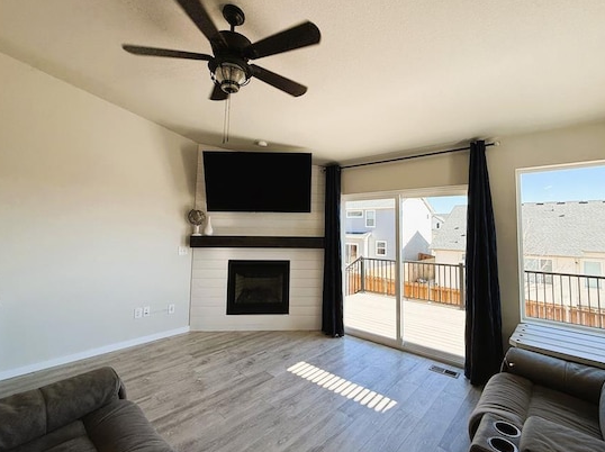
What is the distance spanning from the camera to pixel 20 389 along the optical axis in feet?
9.17

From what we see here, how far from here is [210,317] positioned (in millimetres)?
4267

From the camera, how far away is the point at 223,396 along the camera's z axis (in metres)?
2.66

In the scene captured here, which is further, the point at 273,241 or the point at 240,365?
the point at 273,241

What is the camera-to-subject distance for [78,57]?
2532 millimetres

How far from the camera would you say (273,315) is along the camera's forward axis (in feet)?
14.2

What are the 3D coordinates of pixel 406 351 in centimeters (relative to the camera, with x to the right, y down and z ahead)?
(132, 155, 358)

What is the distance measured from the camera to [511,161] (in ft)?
9.27

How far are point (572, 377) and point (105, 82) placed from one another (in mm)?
4645

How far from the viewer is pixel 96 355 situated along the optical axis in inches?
135

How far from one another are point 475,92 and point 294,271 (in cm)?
321

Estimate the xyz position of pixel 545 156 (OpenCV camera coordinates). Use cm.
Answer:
(242, -69, 264)

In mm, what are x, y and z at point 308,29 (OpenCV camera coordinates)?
(35, -962, 1333)

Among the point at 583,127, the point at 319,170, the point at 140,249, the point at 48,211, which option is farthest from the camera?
the point at 319,170

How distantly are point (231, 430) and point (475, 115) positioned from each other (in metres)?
3.30

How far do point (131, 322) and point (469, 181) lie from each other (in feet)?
14.1

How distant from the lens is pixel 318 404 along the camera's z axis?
8.26 feet

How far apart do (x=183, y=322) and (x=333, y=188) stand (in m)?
2.85

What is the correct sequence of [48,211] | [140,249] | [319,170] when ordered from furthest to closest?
[319,170]
[140,249]
[48,211]

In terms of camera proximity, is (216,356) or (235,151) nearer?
(216,356)

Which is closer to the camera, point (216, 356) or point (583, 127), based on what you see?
point (583, 127)

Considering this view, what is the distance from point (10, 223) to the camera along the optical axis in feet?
9.46

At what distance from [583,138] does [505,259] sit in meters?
1.32
